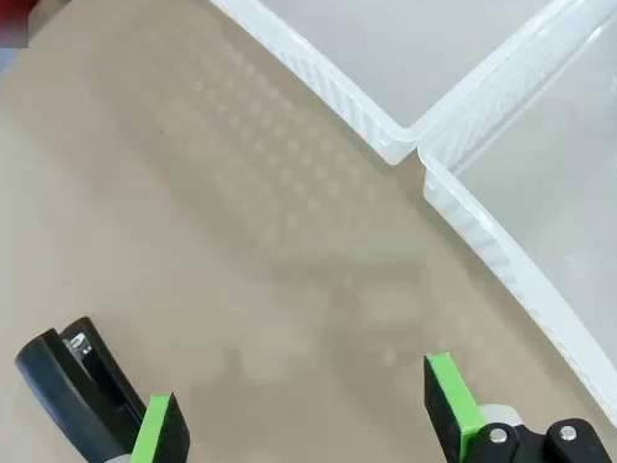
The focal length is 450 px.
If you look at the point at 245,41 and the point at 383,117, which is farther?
the point at 245,41

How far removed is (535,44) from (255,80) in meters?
0.158

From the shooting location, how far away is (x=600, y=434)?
21.0 centimetres

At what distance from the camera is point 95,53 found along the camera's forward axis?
0.850 ft

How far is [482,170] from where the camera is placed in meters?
0.244

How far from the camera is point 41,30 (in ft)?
0.901

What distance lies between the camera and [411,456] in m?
0.212

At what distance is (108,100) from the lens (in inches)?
9.87

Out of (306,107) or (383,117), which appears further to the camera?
(306,107)

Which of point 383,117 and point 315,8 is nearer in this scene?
point 383,117

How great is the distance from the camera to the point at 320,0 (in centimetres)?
26.8

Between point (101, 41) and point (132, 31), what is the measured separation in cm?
2.2

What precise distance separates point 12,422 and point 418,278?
259mm

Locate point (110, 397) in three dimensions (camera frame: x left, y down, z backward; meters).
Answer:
(0.104, 0.087, -0.208)

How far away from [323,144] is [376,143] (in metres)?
0.037

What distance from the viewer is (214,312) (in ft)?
0.736

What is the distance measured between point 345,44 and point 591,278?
0.207 meters

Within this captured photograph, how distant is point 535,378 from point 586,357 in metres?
0.059

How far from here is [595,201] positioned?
24.2 centimetres

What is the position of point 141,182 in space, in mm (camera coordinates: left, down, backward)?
(94, -28, -239)

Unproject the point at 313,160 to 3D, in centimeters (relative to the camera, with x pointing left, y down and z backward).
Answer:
(-0.3, -3.9, -24.4)
